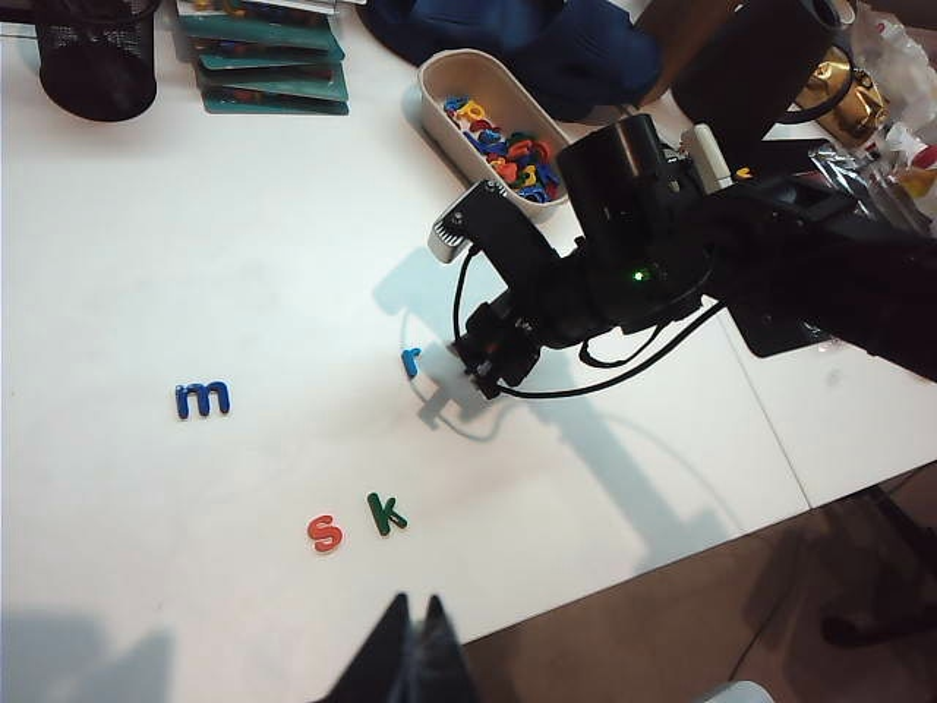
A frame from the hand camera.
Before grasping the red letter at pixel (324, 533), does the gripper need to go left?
yes
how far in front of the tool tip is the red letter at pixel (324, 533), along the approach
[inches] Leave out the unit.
11.0
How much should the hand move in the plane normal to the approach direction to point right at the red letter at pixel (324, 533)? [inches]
4.0 to the left, 10.0 down
